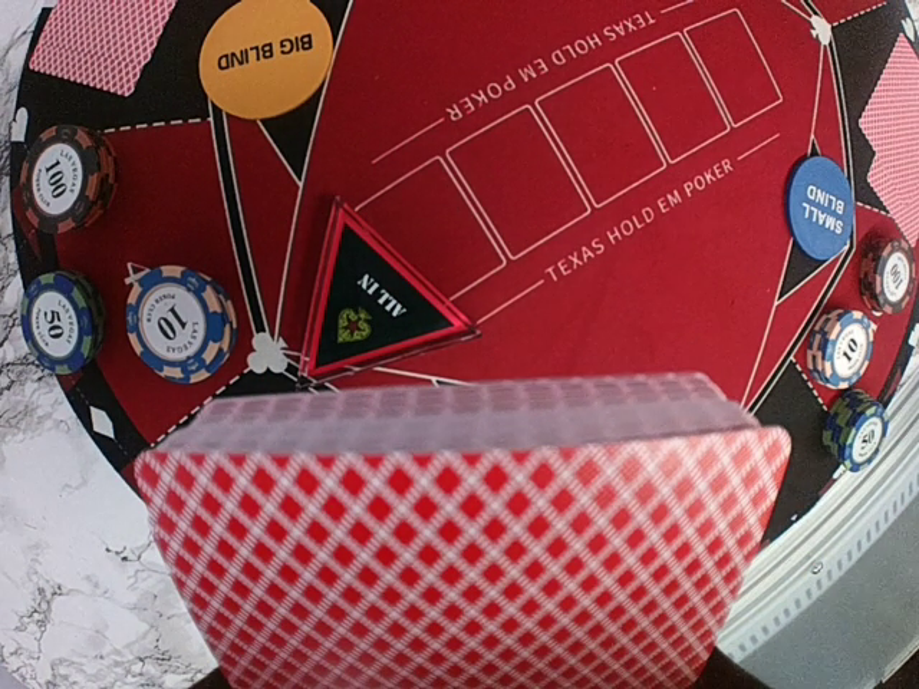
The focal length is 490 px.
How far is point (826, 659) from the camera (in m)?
0.30
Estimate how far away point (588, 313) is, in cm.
18.0
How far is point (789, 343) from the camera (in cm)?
19.7
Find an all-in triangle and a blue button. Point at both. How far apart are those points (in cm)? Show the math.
All-in triangle: pixel (378, 312), depth ~ 16.5 cm
Blue button: pixel (822, 200), depth ~ 17.6 cm
Offset in the image plane ~ 20.3 cm
Depth offset = 17.6 - 16.5 = 1.1 cm
Straight-line distance = sqrt(offset in the image plane**2 + depth offset**2) = sqrt(20.3**2 + 1.1**2) = 20.3 cm
